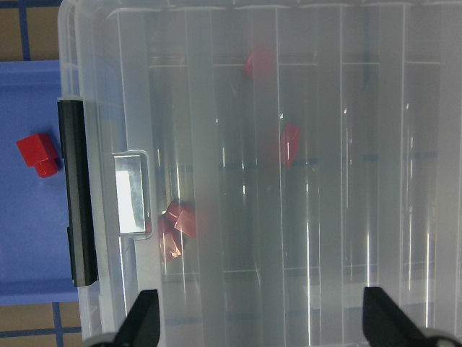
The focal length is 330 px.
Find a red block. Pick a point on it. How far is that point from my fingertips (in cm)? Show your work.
Where the fingertips would meet: pixel (258, 295), depth ≈ 16.0 cm
Red block: pixel (37, 150), depth ≈ 44.8 cm
Ahead = object depth - fingertip depth = 44.8 - 16.0 = 28.8 cm
Right of the fingertips ≈ -27.4 cm
Down from the fingertips ≈ -9.1 cm
Total distance = √(ahead² + right² + down²) = √(28.8² + (-27.4)² + (-9.1)²) = 40.8 cm
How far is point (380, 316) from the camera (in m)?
0.127
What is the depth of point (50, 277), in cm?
49.2
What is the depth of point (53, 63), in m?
0.435
